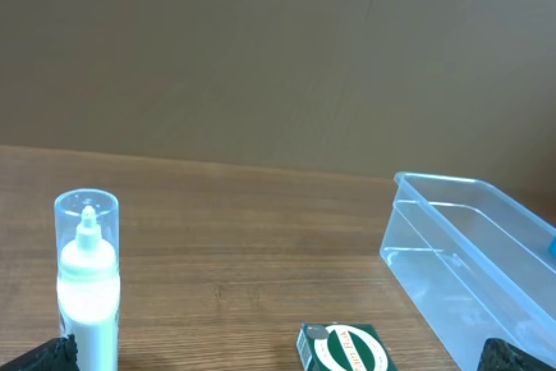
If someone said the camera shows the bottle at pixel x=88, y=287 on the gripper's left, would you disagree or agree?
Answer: Agree.
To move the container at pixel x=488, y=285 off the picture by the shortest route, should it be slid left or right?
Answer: Right.
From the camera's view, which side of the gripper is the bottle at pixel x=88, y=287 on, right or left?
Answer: Left.
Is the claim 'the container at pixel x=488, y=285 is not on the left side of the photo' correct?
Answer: Yes.
